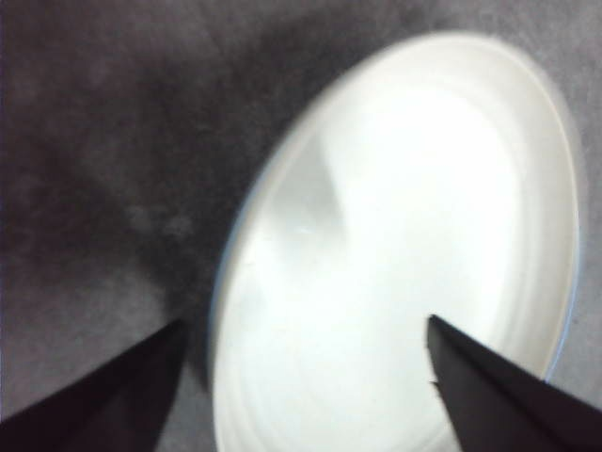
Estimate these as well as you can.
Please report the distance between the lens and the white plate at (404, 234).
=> 184 mm.
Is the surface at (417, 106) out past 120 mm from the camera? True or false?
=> True.
